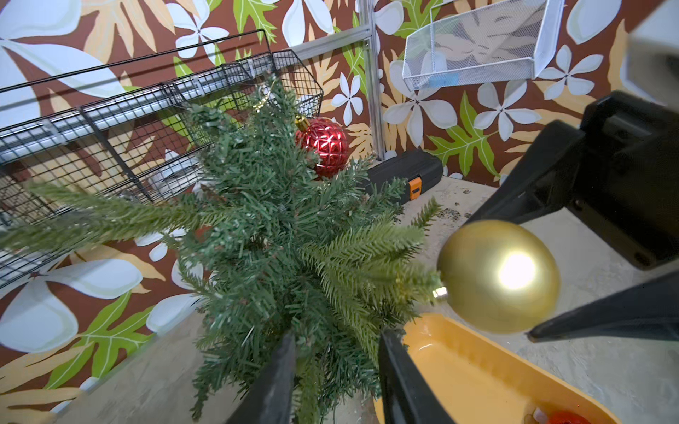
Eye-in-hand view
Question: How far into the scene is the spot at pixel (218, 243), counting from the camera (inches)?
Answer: 4.9

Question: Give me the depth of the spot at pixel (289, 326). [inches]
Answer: 7.7

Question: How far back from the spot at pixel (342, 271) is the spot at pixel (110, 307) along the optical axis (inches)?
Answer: 11.1

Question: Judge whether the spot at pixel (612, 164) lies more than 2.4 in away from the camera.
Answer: yes

